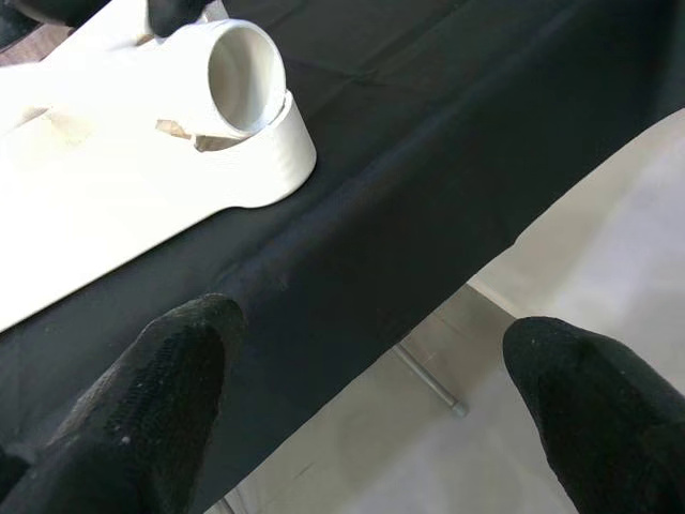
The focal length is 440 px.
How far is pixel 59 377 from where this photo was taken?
0.26m

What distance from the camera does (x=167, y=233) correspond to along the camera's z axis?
292mm

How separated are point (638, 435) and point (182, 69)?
0.714ft

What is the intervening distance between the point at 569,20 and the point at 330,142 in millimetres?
176

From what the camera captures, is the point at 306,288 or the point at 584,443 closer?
the point at 584,443

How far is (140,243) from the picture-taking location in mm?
292

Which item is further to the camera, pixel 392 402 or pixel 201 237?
pixel 392 402

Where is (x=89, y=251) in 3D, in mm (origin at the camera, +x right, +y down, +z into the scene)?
(-171, -3, 290)

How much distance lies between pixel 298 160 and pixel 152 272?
0.397ft

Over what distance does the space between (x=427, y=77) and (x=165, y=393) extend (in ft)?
0.94

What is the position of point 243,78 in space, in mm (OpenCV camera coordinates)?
(-54, -93, 228)

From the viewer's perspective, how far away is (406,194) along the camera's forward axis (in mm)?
279

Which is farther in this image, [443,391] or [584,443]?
[443,391]

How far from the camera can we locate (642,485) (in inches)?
2.43

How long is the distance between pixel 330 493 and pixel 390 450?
0.455ft

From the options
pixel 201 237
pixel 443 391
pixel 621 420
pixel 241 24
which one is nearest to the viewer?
pixel 621 420

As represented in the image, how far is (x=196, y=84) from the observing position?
20.2 cm

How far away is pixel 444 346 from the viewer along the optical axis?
0.89 meters

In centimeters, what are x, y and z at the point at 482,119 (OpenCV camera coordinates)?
(8.8, -8.8, 28.1)

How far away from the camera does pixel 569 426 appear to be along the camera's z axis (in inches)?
3.06

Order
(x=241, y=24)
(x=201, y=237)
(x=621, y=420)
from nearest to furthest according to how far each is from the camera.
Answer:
1. (x=621, y=420)
2. (x=241, y=24)
3. (x=201, y=237)

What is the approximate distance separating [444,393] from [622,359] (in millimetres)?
813

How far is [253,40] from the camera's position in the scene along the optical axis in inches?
8.47
